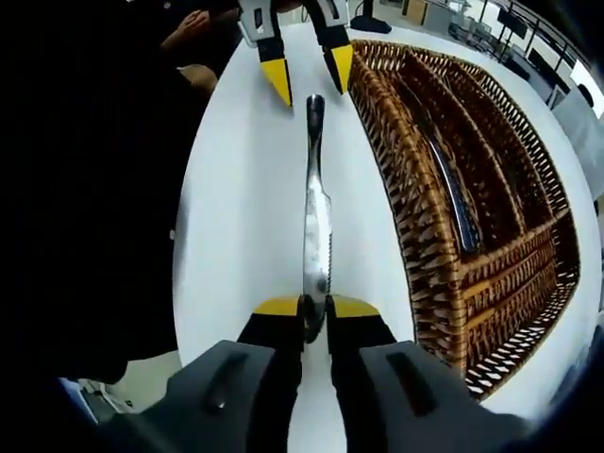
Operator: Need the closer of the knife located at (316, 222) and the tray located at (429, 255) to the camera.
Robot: The tray.
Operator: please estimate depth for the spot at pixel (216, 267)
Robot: 131 mm.
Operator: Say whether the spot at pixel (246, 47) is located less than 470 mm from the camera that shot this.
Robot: Yes.
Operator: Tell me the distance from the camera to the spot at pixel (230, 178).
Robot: 160 mm.
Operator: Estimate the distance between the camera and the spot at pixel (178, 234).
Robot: 143 mm.
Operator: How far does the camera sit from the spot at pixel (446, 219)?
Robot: 132 mm.
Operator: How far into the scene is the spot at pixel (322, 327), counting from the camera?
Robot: 121 mm.
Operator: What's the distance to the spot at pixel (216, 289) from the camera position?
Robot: 125 mm.
